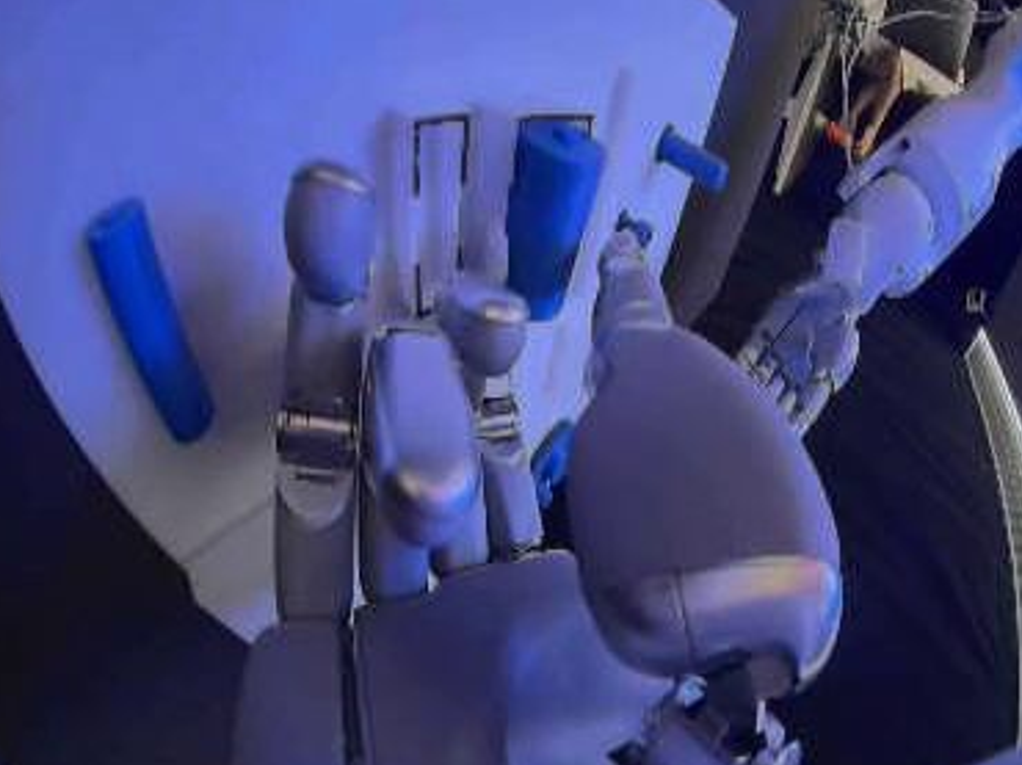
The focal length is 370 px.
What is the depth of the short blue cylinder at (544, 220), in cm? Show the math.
Physical size ≈ 2.7 cm
Endpoints: (509, 214), (585, 227)
Apparent size = sqrt((585 - 509)^2 + (227 - 214)^2) = 77 px
Depth = focal length * physical size / apparent size = 370 * 2.7 / 77 = 13.0 cm
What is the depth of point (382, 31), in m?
0.08
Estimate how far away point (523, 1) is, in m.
0.11
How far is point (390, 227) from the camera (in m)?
0.11
